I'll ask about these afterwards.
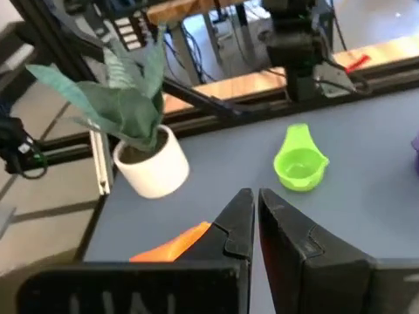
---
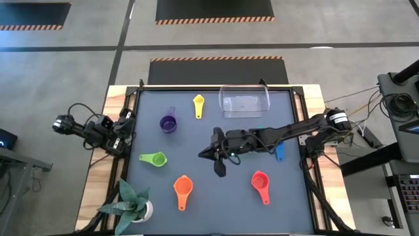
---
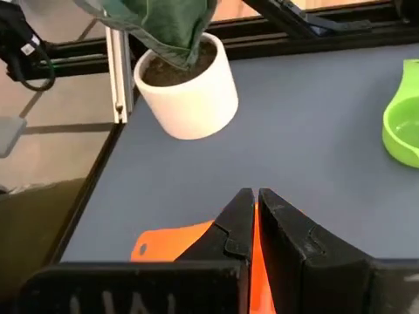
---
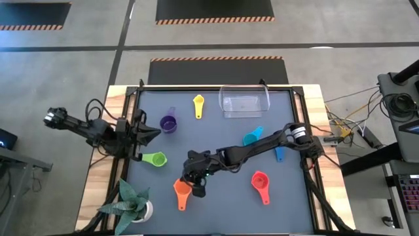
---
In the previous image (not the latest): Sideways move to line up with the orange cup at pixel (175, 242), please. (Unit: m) 0.057 meters left
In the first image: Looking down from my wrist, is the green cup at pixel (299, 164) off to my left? No
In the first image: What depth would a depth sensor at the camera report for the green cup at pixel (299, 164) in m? 0.409 meters
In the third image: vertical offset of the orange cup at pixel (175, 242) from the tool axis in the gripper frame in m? 0.088 meters down
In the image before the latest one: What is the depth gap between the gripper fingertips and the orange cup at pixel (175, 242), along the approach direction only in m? 0.091 meters
